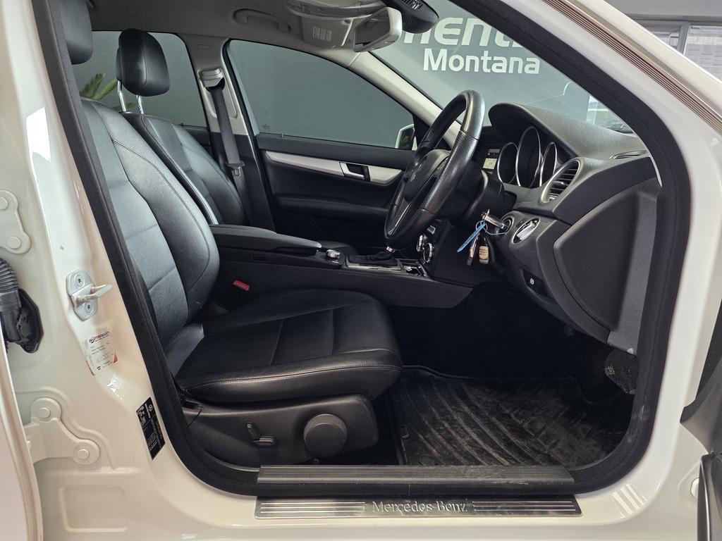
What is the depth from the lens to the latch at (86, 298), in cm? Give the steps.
Edge pixels: (106, 284), (82, 321)
Real size across the line of sight ≈ 5.7 cm
Size in the image = √((106 − 82)² + (321 − 284)²) = 44 px
Focal length ≈ 480 px
Distance from the camera = focal length × real size / size in the image = 480 × 5.7 / 44 = 62.2 cm
